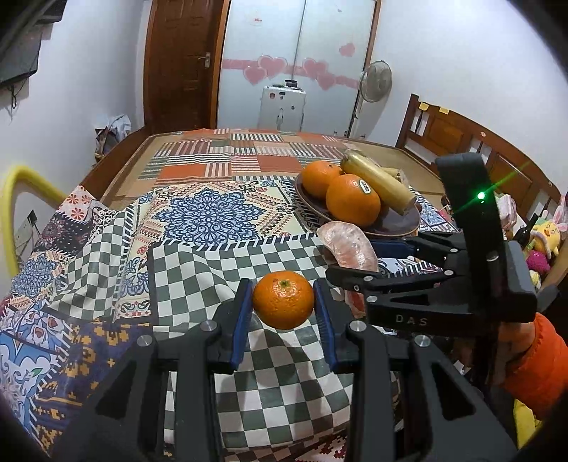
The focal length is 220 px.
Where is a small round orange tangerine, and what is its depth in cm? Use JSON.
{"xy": [283, 299], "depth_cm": 10.8}
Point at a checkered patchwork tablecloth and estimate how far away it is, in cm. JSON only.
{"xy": [199, 269], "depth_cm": 17.8}
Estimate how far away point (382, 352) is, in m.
0.06
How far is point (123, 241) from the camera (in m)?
0.23
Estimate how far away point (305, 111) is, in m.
2.01
